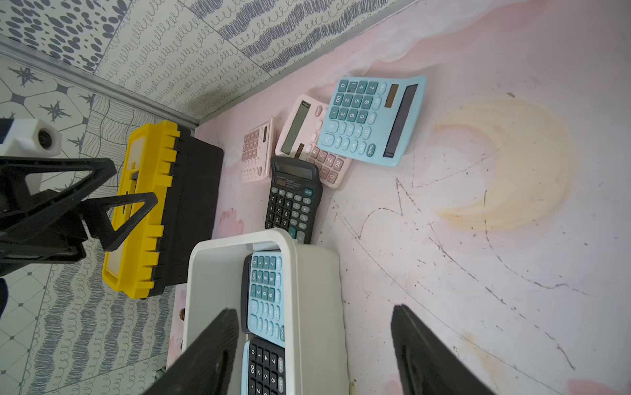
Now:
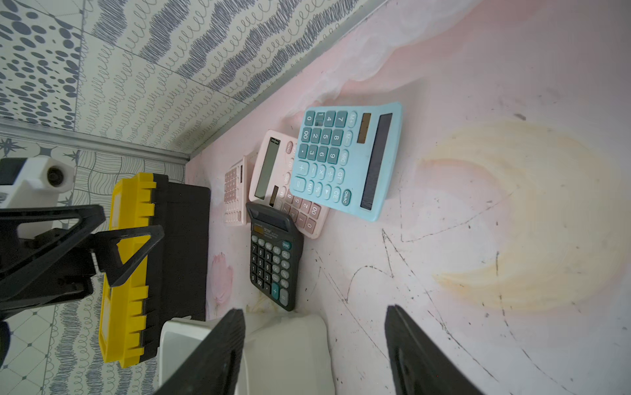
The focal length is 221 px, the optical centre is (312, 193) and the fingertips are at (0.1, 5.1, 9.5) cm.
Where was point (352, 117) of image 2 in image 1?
[382, 86]
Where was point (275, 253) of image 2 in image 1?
[295, 200]
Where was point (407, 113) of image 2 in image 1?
[427, 87]
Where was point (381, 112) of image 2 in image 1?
[408, 84]
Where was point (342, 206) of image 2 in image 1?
[366, 157]
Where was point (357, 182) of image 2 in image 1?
[382, 138]
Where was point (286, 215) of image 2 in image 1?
[313, 165]
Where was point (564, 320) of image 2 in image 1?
[527, 232]
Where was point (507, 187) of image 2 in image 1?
[497, 144]
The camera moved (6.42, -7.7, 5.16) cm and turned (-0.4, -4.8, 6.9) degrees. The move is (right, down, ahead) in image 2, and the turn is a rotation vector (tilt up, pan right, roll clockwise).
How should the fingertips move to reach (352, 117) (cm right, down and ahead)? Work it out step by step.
In image 1: (382, 86)
Lens distortion: small, but non-square pixels can throw off triangulation
Depth by eye ~ 26.5 cm
Right of the camera ~ 4.8 cm
Down from the camera ~ -8.4 cm
Offset = (right, down, depth) - fingertips = (4.8, -8.4, 26.5) - (0.1, 5.1, 9.5) = (4.7, -13.5, 17.0) cm
Would closing now pinch that exact spot? no
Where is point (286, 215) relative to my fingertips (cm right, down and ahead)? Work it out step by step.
In image 1: (313, 165)
Lens distortion: small, but non-square pixels can throw off triangulation
Depth by eye ~ 31.0 cm
Right of the camera = (x - centre x) * depth / focal length = (286 - 312) * 31.0 / 221 = -3.6 cm
Down from the camera = (y - centre y) * depth / focal length = (215 - 193) * 31.0 / 221 = 3.1 cm
Offset = (right, down, depth) - fingertips = (-3.6, 3.1, 31.0) - (0.1, 5.1, 9.5) = (-3.7, -2.0, 21.5) cm
Would closing now pinch that exact spot? no
